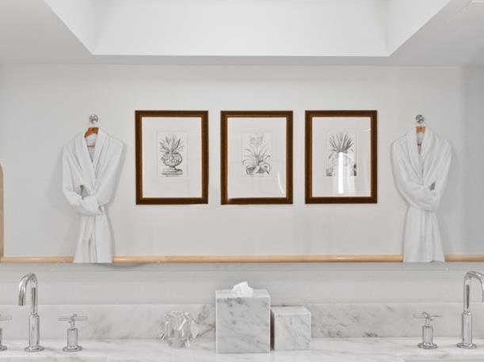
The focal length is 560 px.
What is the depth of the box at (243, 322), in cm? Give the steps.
Edges: (242, 282), (242, 353)
True size ≈ 20.5 cm
Size in the image = 353 − 282 = 71 px
Depth = focal length × true size ÷ size in the image = 560 × 20.5 ÷ 71 = 161.7 cm
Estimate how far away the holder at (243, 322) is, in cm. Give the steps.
Edges: (242, 282), (242, 353)
True size ≈ 20.5 cm
Size in the image = 353 − 282 = 71 px
Depth = focal length × true size ÷ size in the image = 560 × 20.5 ÷ 71 = 161.7 cm
